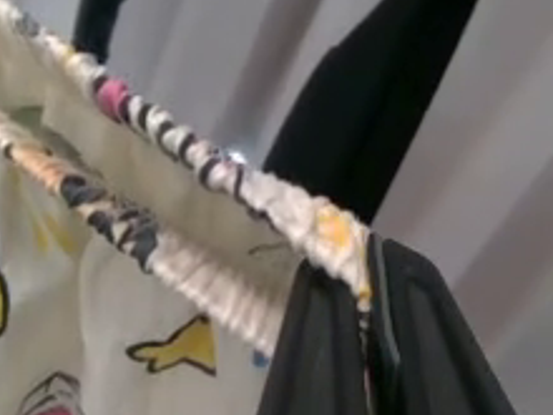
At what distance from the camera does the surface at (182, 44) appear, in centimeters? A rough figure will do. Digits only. 149
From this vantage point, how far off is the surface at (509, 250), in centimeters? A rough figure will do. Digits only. 114
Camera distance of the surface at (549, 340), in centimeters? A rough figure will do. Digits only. 113
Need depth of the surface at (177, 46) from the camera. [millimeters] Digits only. 1496
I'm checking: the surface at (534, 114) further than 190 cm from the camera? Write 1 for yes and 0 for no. 0
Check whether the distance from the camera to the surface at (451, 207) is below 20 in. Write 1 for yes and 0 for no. 0
